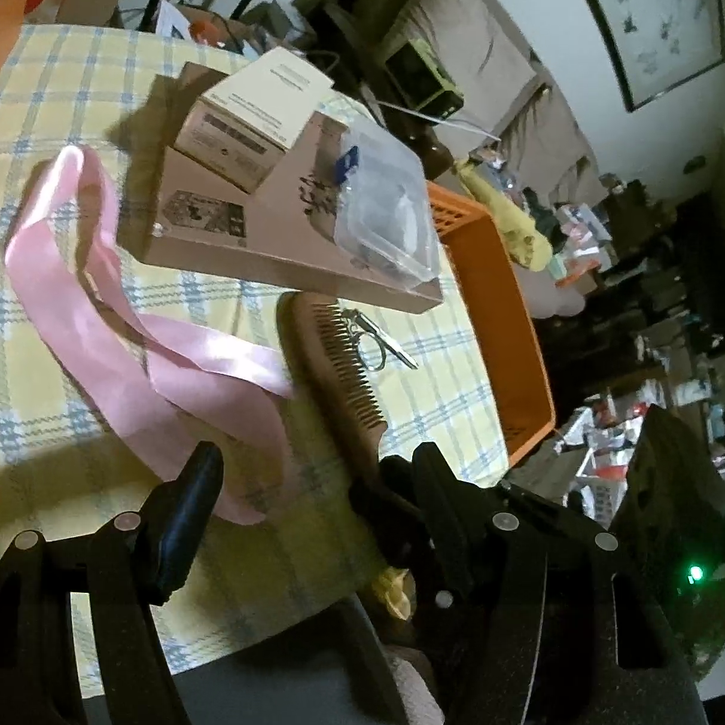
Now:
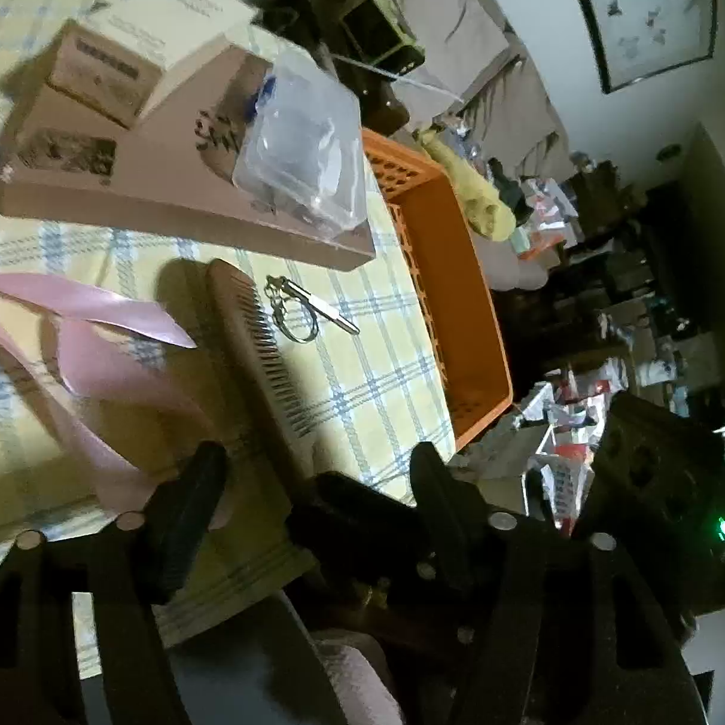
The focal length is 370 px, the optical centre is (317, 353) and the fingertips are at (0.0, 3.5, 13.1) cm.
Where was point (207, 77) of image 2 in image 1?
[300, 144]
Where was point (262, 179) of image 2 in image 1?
[360, 241]
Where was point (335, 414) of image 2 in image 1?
[416, 434]
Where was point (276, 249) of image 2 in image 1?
[368, 298]
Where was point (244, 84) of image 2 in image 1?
[327, 148]
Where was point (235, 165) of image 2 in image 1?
[335, 228]
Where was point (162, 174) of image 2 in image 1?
[283, 236]
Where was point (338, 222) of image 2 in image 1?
[418, 276]
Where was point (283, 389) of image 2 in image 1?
[371, 415]
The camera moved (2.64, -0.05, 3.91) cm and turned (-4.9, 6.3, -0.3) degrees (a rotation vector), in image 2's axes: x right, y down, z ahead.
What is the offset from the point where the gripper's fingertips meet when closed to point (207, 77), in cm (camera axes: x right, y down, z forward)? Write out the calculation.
Same point in image 1: (300, 144)
Lens distortion: too large to triangulate
Estimated depth ≈ 14.9 cm
Right of the camera ≈ -5.8 cm
Down from the camera ≈ -14.6 cm
Offset = (right, down, depth) - fingertips = (-5.8, -14.6, 14.9) - (0.0, 3.5, 13.1) = (-5.8, -18.1, 1.8) cm
Would the fingertips close on that exact spot? no
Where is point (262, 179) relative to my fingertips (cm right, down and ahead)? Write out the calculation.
Same point in image 1: (360, 241)
Lens distortion: too large to triangulate
Estimated depth ≈ 14.2 cm
Right of the camera ≈ -2.3 cm
Down from the camera ≈ -7.3 cm
Offset = (right, down, depth) - fingertips = (-2.3, -7.3, 14.2) - (0.0, 3.5, 13.1) = (-2.3, -10.8, 1.1) cm
Would the fingertips close on that exact spot? no
